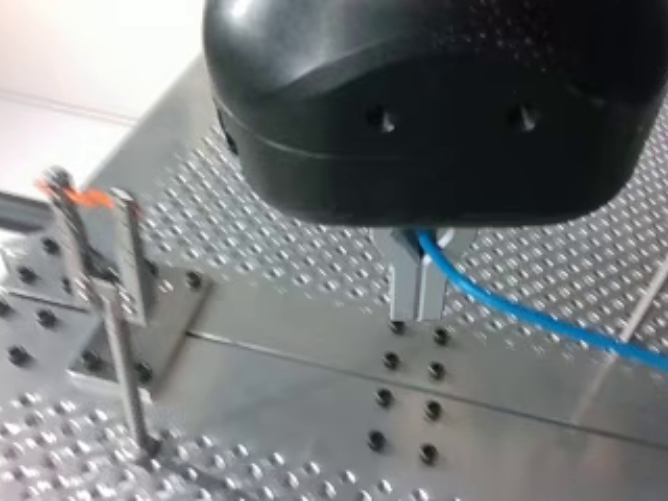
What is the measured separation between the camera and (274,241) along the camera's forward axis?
481mm

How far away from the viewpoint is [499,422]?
378 millimetres

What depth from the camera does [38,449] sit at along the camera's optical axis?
0.337 metres

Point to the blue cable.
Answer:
(587, 337)

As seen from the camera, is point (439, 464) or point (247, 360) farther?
point (247, 360)

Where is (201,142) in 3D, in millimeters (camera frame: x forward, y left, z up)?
(566, 116, 94)

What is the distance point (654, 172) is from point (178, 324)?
0.482 metres

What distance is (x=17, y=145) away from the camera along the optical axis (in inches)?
66.54

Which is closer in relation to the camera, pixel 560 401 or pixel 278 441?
pixel 278 441

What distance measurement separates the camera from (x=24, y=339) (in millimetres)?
389

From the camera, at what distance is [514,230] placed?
1.714 ft

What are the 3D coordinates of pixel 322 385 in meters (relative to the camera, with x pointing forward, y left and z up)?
(0.386, 0.007, -0.082)

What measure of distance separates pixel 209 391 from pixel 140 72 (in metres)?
1.474

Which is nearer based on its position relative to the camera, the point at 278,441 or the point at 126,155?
the point at 278,441

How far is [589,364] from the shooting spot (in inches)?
16.55

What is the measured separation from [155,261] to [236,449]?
6.31 inches

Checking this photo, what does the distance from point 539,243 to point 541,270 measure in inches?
1.32

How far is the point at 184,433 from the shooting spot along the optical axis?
1.156ft
